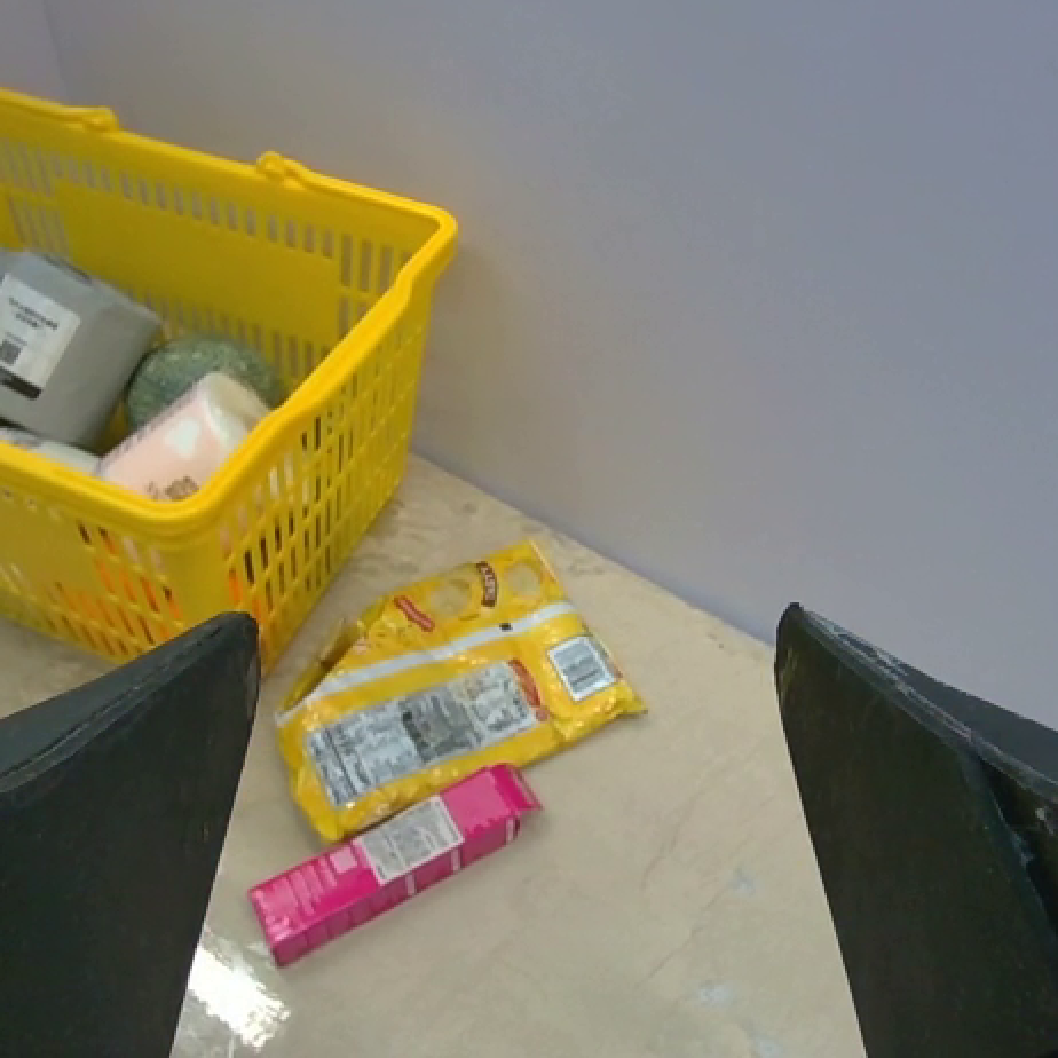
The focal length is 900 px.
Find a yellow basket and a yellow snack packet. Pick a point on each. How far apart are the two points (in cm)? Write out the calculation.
Yellow basket: at (291, 262), depth: about 66.5 cm
Yellow snack packet: at (470, 669), depth: about 61.6 cm
Offset across the image: about 32.3 cm
Depth offset = 66.5 - 61.6 = 4.9 cm
Straight-line distance = sqrt(offset across the image^2 + depth offset^2) = sqrt(32.3^2 + 4.9^2) = 32.7 cm
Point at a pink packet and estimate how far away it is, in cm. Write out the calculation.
Location: (328, 896)
Edge pixels: (264, 928), (529, 793)
Apparent size = sqrt((529 - 264)^2 + (928 - 793)^2) = 297 px
True size: about 16.9 cm
Depth = focal length * true size / apparent size = 900 * 16.9 / 297 = 51.2 cm
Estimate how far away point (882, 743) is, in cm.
10.4
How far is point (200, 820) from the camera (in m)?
0.122
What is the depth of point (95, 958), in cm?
9.3
